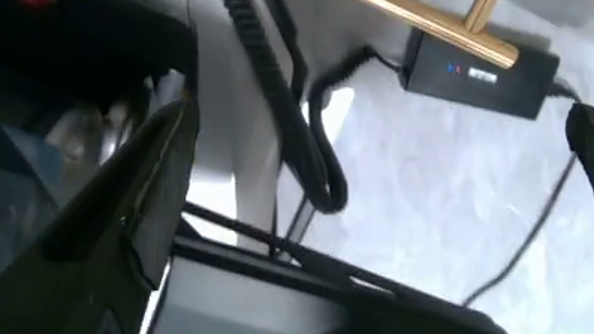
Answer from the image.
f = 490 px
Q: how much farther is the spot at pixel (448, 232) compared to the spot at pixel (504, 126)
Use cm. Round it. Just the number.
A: 12
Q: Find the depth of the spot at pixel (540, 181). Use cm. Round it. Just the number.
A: 76
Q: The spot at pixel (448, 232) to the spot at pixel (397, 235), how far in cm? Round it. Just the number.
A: 9
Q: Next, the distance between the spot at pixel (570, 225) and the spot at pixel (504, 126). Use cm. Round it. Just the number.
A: 24
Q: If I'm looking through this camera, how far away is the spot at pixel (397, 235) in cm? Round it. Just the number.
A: 83
